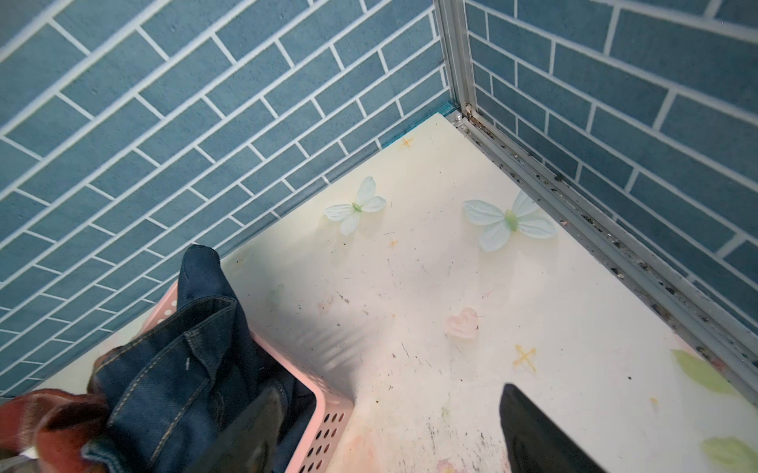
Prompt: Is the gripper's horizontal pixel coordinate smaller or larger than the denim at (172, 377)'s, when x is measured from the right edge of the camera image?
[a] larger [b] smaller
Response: b

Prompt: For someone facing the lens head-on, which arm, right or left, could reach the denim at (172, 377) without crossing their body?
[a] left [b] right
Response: b

